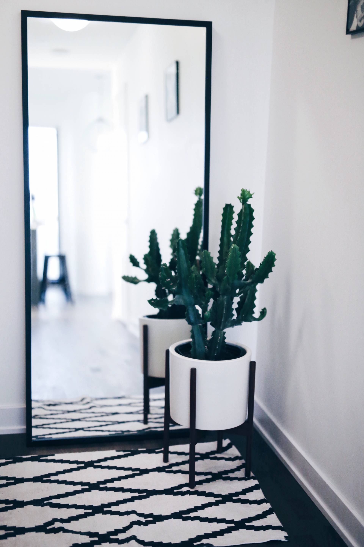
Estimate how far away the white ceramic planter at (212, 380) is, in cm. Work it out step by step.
Edge pixels: (188, 340), (188, 427)
Real size ≈ 31.4 cm
Apparent size = 427 − 340 = 87 px
Focal length ≈ 470 px
Distance from the camera = focal length × real size ÷ apparent size = 470 × 31.4 ÷ 87 = 169.6 cm
